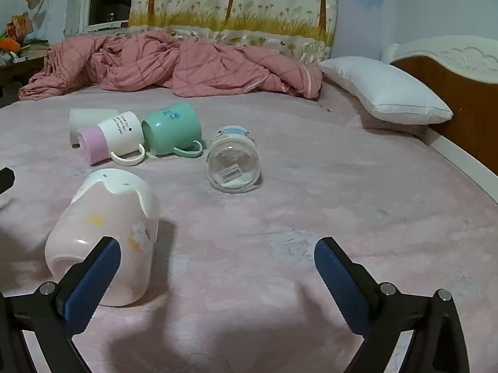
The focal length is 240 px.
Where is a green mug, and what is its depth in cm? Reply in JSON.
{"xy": [172, 129], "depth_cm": 40.8}
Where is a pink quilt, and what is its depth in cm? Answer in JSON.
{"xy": [197, 67], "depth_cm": 101.7}
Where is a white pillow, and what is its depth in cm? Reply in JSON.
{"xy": [390, 94], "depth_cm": 59.3}
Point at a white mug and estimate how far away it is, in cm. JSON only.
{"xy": [115, 137], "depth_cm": 37.9}
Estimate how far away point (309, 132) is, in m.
0.621
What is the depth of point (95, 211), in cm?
14.6
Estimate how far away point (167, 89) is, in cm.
103.7
